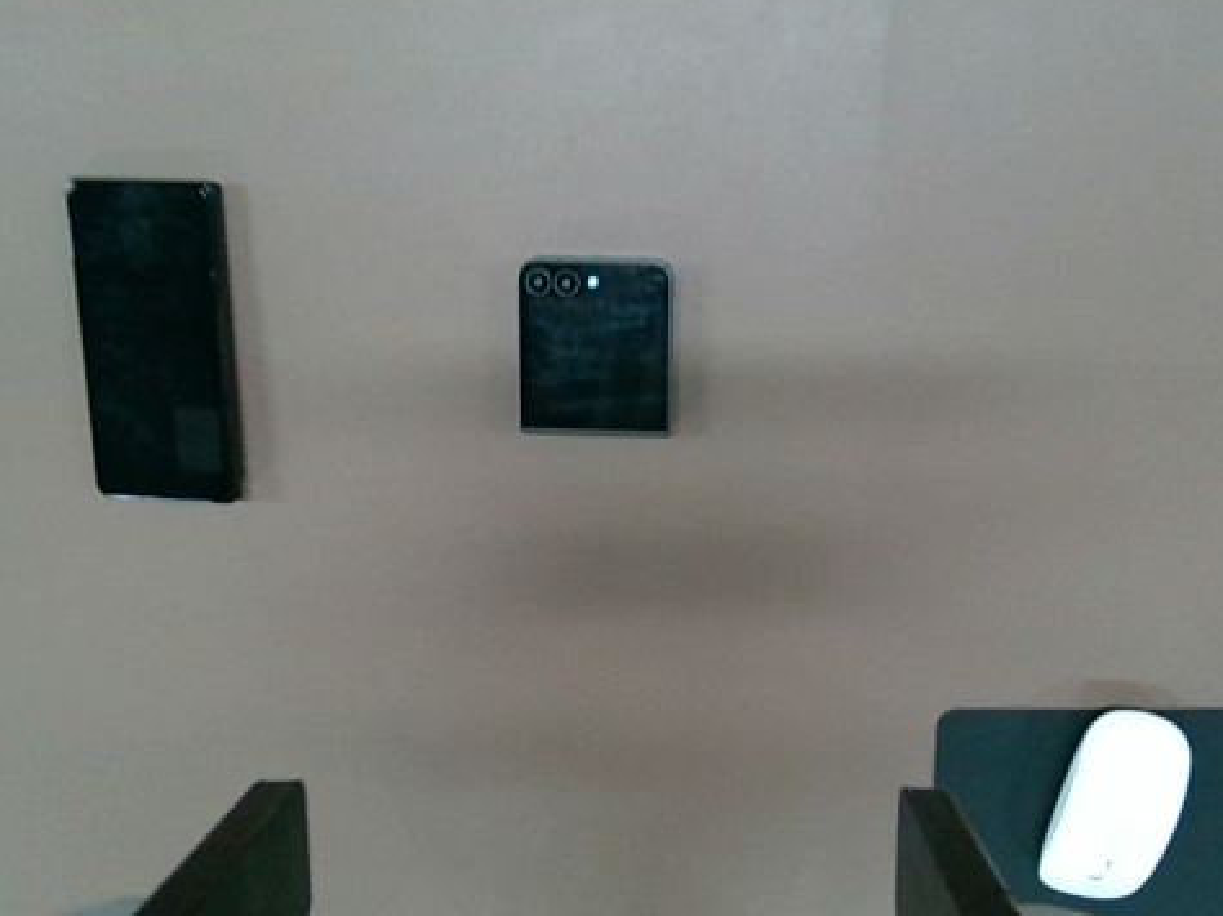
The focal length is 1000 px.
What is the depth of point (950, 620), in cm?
50.9
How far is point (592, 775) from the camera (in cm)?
54.3
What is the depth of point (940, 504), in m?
0.49
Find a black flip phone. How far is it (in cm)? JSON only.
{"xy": [153, 279], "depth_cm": 47.4}
